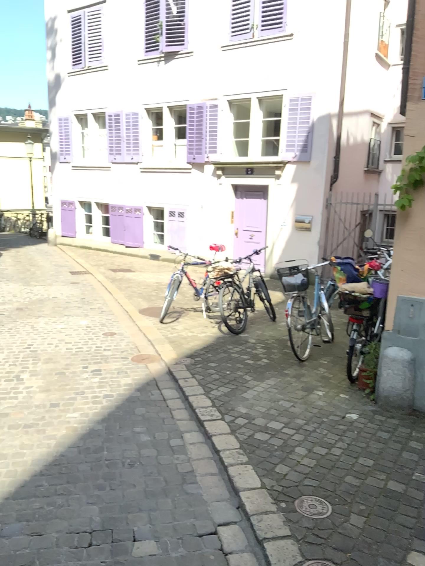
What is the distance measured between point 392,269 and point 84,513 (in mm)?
2830

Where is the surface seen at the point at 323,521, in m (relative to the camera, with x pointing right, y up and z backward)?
(0.54, -1.18, -2.32)

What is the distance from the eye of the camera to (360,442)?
319 cm

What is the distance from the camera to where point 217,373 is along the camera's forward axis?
14.4ft

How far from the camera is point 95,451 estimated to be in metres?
2.98

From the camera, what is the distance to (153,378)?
13.9 ft

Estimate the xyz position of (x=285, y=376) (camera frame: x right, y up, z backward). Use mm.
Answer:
(673, -883, -4418)

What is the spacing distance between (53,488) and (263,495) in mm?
1135

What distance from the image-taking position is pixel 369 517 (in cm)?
237

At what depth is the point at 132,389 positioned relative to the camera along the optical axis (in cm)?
400

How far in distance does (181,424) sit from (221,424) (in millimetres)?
284

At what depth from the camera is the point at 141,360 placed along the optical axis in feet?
15.5

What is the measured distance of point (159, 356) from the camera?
15.9ft

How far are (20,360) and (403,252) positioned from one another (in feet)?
12.0

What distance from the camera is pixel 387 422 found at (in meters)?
3.55

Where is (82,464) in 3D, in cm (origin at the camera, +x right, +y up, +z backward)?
(-78, -109, -282)

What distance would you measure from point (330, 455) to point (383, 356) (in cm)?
116

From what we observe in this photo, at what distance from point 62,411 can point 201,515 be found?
1.60 meters
